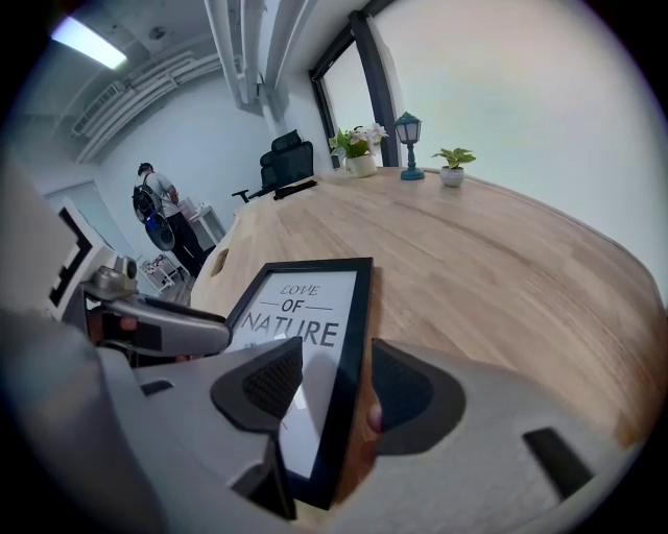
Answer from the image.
farther item, the spot at (235, 136) vs the spot at (450, 306) = spot at (235, 136)
depth to the spot at (276, 390) (centimeters) = 6.9
the spot at (254, 174) camera distance (centimeters) = 213.4
